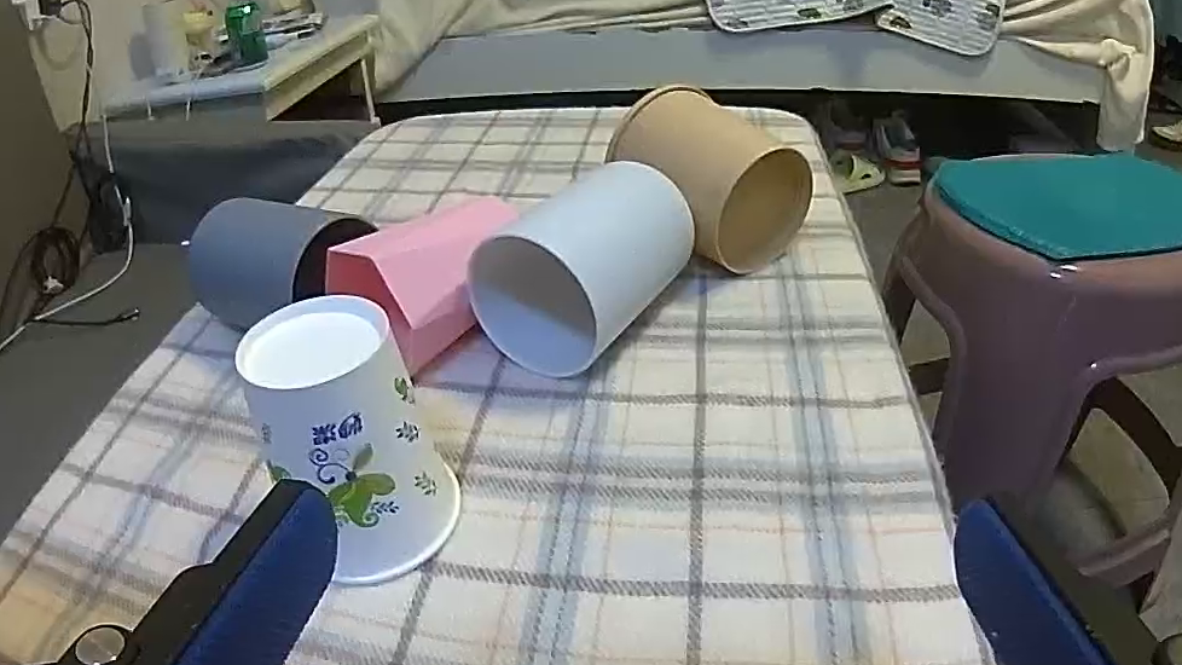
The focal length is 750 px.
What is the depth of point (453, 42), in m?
1.530
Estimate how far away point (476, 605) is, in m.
0.225
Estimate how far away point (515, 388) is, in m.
0.325
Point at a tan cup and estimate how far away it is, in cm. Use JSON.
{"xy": [746, 185], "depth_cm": 37.6}
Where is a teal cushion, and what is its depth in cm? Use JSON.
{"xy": [1061, 207], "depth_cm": 55.7}
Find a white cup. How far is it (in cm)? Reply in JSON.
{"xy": [330, 392], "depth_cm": 20.4}
